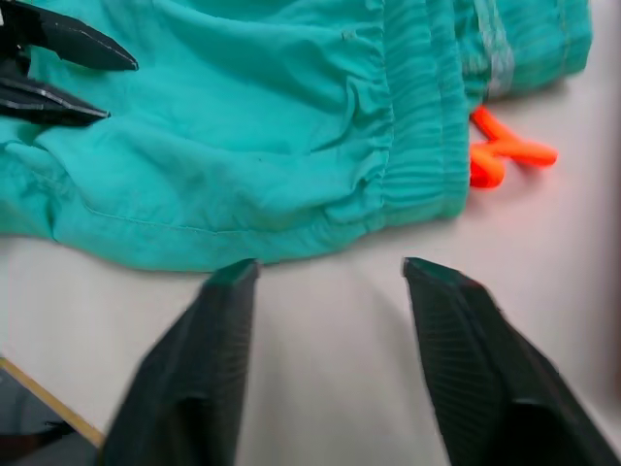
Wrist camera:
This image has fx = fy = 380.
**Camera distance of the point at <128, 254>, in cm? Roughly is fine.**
roughly 15 cm

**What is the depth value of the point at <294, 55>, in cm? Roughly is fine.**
roughly 14 cm

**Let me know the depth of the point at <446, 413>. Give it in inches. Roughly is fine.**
roughly 3 in

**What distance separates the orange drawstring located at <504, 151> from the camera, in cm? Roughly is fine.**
roughly 13 cm

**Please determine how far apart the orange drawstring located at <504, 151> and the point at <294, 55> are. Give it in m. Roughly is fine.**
roughly 0.08 m

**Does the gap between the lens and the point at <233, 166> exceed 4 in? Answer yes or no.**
yes

